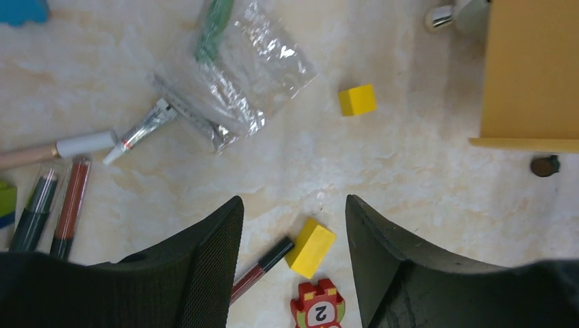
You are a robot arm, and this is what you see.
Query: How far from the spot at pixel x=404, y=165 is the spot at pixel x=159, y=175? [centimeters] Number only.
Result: 25.1
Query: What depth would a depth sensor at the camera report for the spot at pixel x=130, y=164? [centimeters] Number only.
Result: 25.3
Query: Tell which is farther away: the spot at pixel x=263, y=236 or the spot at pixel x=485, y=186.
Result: spot at pixel x=485, y=186
